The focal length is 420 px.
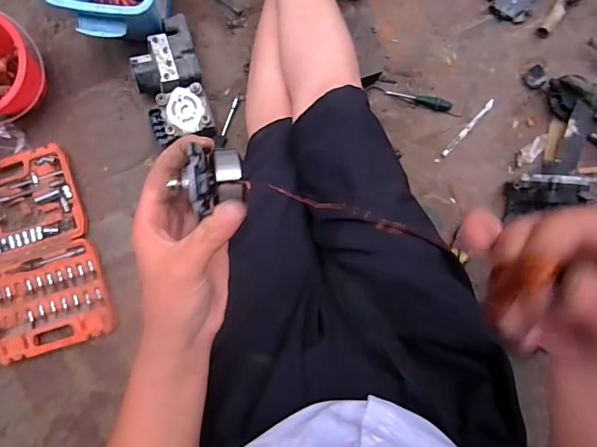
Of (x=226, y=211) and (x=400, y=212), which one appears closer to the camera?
(x=226, y=211)

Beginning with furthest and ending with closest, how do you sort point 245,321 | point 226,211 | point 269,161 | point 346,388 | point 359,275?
point 269,161, point 359,275, point 245,321, point 346,388, point 226,211

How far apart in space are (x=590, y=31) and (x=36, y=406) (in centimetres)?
128.8

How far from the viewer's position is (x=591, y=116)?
0.794 meters

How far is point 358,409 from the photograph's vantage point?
353 millimetres

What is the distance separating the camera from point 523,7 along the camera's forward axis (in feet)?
2.621

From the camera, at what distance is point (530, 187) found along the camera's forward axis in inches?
29.91

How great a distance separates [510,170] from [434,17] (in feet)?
1.046

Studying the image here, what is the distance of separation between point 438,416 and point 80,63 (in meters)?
0.854

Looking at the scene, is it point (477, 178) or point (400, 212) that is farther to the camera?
point (477, 178)

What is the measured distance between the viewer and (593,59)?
2.589 ft

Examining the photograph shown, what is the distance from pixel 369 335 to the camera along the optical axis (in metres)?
0.458

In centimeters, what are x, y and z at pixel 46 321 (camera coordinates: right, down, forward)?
(-49.8, 19.5, 80.0)

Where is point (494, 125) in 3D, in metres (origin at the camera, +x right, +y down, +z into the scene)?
(0.366, -0.184, 0.821)

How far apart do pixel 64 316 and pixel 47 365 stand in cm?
11.2

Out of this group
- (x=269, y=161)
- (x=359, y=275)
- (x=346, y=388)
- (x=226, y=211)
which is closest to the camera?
(x=226, y=211)

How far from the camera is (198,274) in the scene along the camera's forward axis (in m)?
0.266

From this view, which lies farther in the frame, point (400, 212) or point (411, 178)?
point (411, 178)

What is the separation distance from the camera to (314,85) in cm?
58.4

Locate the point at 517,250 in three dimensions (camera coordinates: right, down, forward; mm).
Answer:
(100, 13, 201)

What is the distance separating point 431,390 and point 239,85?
2.059 ft

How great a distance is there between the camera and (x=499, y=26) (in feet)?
2.668

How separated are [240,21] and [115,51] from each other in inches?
9.76
